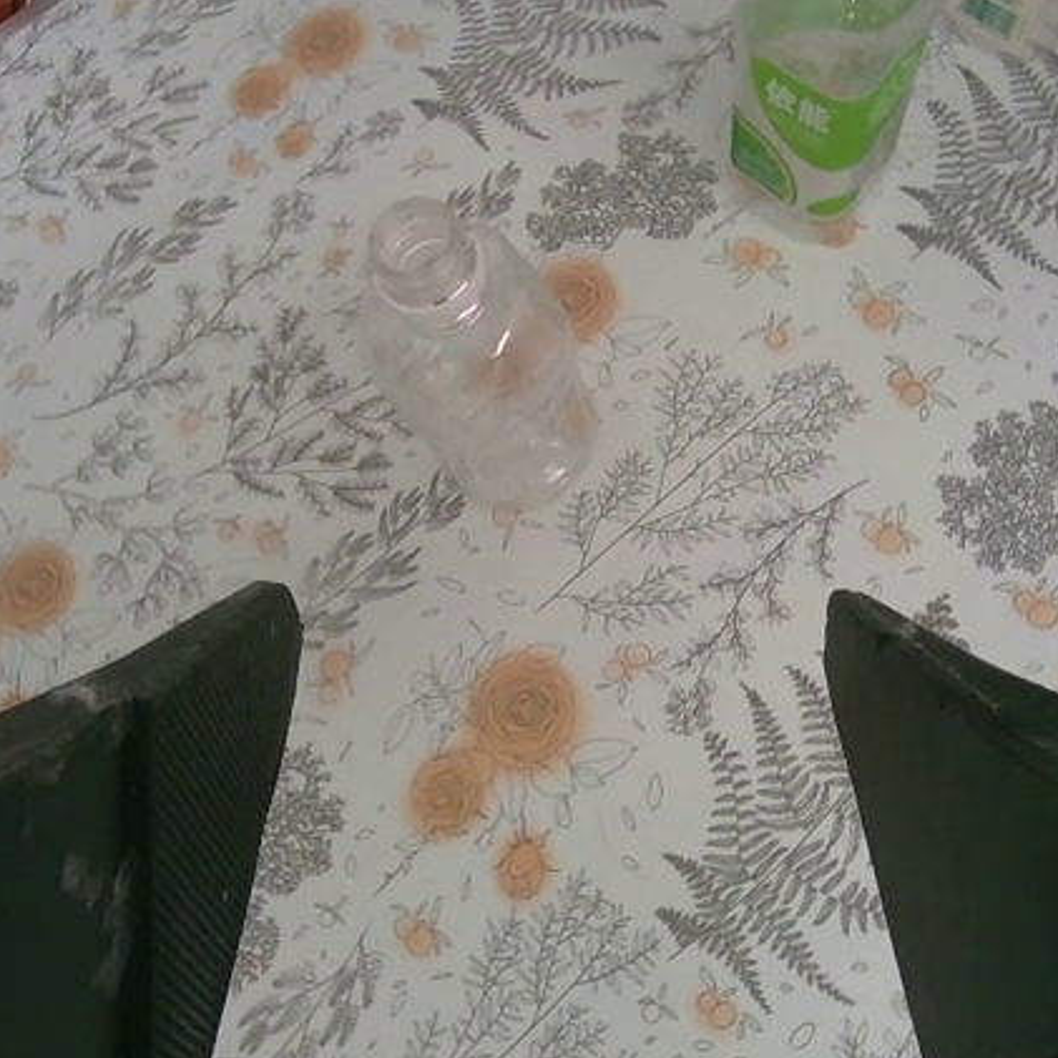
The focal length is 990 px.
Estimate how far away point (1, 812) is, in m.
0.07
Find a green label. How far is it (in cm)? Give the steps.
Pixel: (828, 129)
Endpoints: (768, 116), (906, 102)
Span in pixels = √((906 - 768)² + (116 - 102)²) = 139 px
True span ≈ 4.9 cm
Distance = focal length · true span / span in pixels = 990 · 4.9 / 139 = 34.9 cm
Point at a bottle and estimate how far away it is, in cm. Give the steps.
Pixel: (466, 330)
Endpoints: (397, 409), (550, 294)
Span in pixels = √((550 - 397)² + (409 - 294)²) = 191 px
True span ≈ 5.8 cm
Distance = focal length · true span / span in pixels = 990 · 5.8 / 191 = 30.1 cm
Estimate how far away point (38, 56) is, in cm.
51.0
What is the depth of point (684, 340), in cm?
41.2
